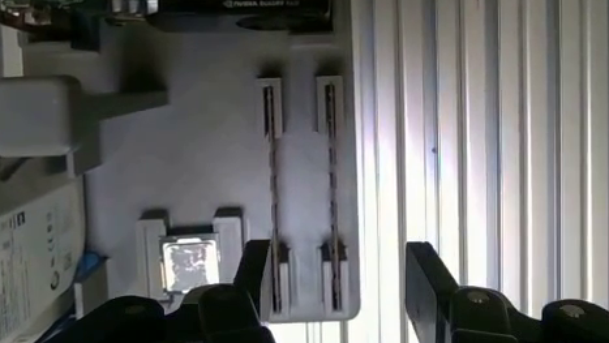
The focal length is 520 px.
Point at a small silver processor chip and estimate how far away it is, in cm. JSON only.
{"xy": [192, 264], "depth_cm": 31.6}
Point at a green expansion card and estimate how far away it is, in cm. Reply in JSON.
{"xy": [161, 11], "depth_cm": 24.4}
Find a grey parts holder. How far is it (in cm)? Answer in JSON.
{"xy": [213, 131], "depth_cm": 32.1}
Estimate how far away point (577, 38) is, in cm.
32.8
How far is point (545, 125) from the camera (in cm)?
33.1
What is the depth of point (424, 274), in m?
0.13
